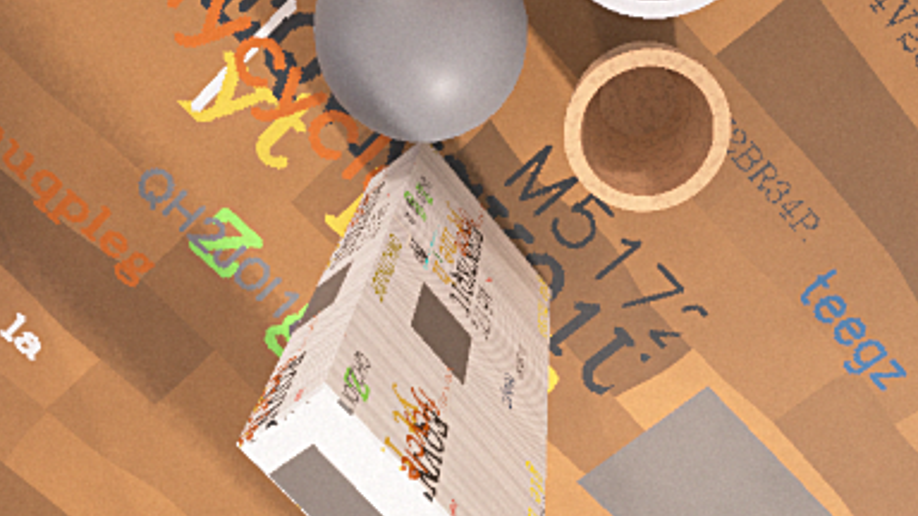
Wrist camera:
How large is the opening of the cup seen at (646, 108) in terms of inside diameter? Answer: 1.4 inches.
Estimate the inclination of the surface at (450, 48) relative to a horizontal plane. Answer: 22 degrees.
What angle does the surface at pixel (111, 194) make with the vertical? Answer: 90 degrees.
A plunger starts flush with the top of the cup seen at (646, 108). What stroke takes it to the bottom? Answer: 1.6 inches.
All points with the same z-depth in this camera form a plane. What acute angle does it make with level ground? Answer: 23 degrees.
